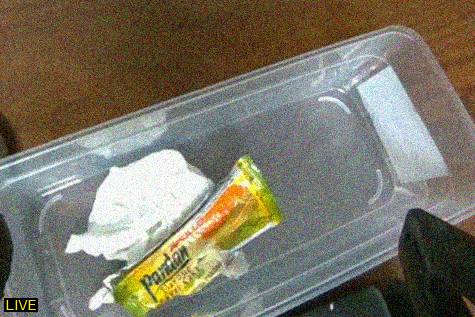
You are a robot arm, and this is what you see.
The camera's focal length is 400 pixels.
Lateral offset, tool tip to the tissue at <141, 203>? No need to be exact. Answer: Left by 0.04 meters.
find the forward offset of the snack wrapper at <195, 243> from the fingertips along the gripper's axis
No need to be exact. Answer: About 0.14 meters.
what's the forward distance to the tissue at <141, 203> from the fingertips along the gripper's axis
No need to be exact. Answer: About 0.16 meters.
